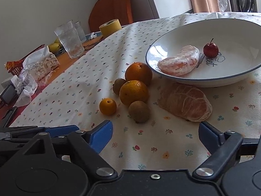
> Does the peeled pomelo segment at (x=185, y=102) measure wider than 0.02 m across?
yes
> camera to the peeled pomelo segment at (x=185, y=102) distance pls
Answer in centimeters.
The peeled pomelo segment at (x=185, y=102) sits about 19.0 cm away.
